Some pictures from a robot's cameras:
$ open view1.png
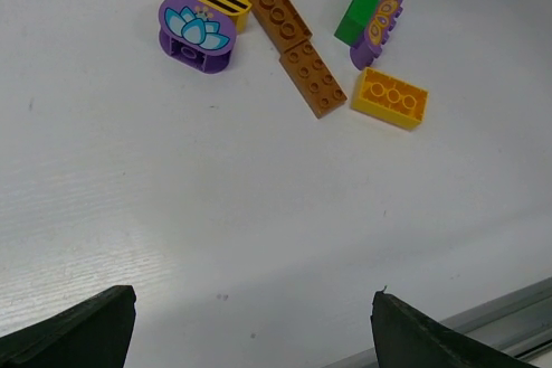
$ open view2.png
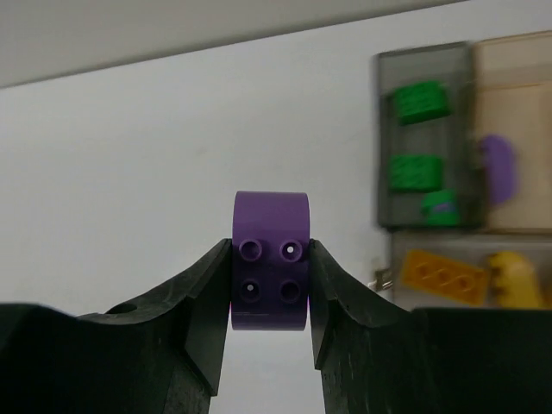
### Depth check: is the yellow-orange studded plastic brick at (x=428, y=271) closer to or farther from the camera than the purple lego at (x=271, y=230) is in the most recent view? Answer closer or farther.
Farther.

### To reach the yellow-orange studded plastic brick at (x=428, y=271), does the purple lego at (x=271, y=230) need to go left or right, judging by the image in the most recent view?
Right.

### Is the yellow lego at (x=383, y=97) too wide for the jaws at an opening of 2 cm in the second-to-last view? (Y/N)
Y.

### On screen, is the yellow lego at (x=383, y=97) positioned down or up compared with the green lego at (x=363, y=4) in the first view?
Down.

